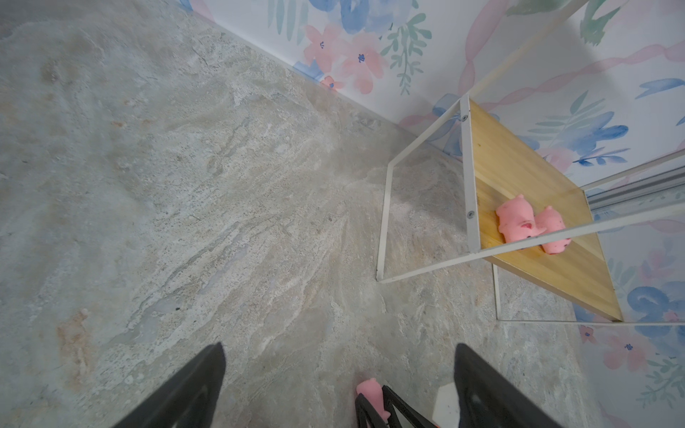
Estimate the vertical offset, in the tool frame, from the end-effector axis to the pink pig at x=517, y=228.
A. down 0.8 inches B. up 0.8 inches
A
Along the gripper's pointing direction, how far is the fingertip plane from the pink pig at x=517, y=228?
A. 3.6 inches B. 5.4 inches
B
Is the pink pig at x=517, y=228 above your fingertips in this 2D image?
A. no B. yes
B
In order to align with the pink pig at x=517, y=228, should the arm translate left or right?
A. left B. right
B
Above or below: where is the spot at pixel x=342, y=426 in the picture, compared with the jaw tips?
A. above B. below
B
